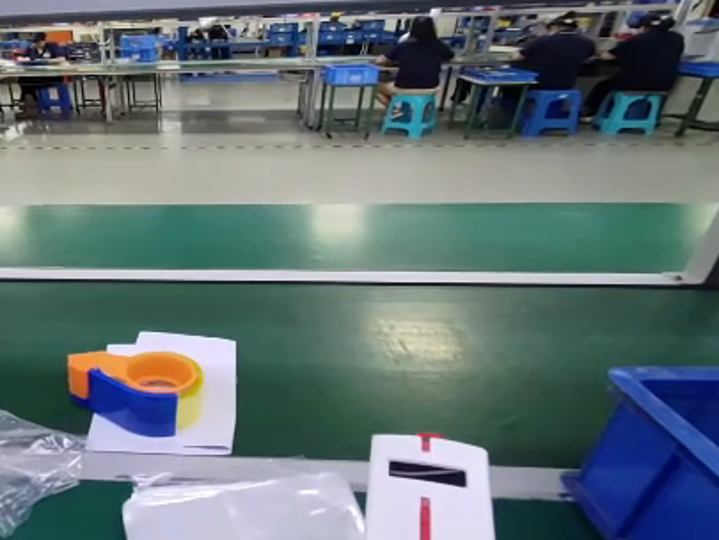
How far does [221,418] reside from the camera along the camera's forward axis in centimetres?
61.4

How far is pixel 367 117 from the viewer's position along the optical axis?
513.6 centimetres

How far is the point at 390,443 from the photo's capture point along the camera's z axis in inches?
17.32

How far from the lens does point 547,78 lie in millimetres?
5276

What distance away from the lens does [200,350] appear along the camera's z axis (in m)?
0.695

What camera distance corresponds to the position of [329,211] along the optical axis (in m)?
5.568

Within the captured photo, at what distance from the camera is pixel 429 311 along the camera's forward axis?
106.7 cm

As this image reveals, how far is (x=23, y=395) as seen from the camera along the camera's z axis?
0.774 meters

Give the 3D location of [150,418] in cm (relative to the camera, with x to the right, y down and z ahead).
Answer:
(-20.8, 20.4, 56.4)

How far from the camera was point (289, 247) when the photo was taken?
532.7 cm
